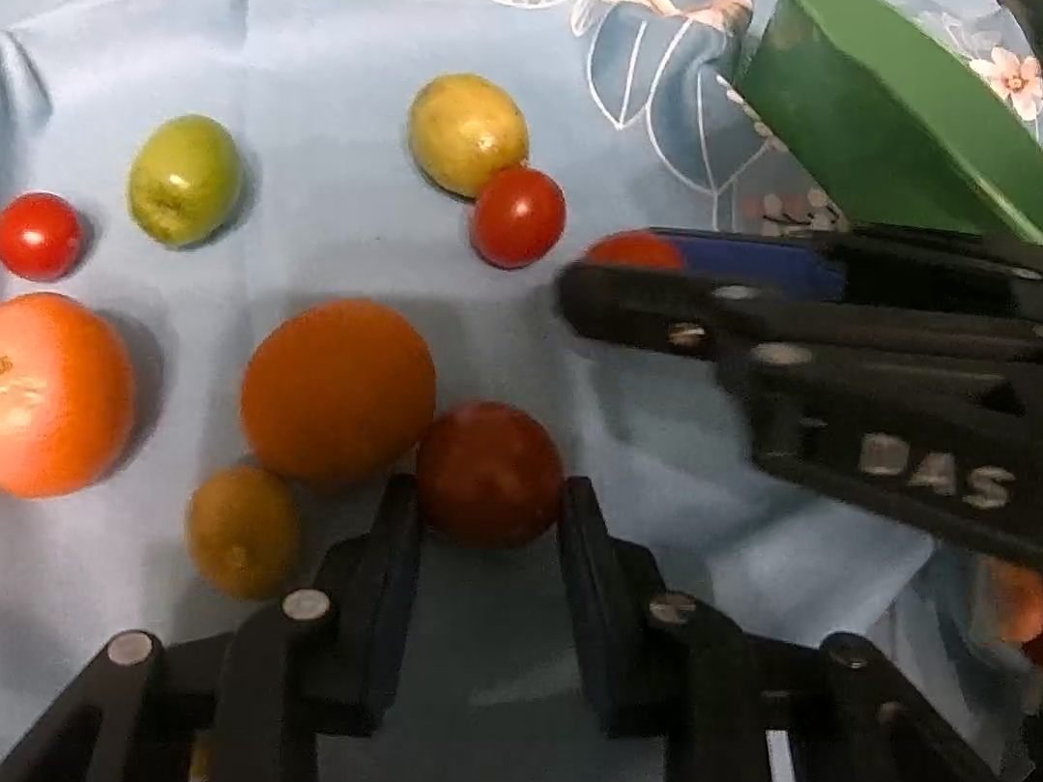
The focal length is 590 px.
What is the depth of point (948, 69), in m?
0.247
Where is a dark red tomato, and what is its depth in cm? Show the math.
Pixel: (491, 474)
Edge pixels: (417, 475), (564, 475)
Apparent span = 564 − 417 = 147 px
Real span ≈ 2.9 cm
Distance from the camera = focal length × real span ÷ apparent span = 590 × 2.9 ÷ 147 = 11.6 cm
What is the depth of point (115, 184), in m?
0.158
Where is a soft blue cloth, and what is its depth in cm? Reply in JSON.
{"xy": [322, 5], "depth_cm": 20.4}
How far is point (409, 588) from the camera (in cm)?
9.6
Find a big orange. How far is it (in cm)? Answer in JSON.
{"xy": [338, 389], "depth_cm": 10.4}
